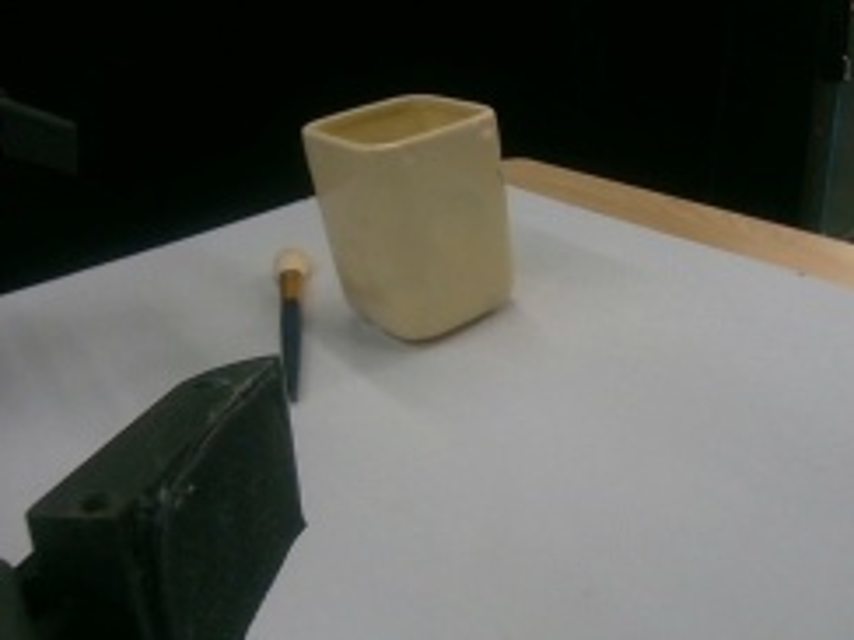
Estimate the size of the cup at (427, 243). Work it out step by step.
Actual span ≈ 13.6 cm
Edge pixels: (391, 98), (449, 329)
Span in pixels = sqrt((449 - 391)^2 + (329 - 98)^2) = 238 px
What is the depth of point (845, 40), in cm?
147.8
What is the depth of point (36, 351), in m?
0.463
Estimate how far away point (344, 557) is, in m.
0.294
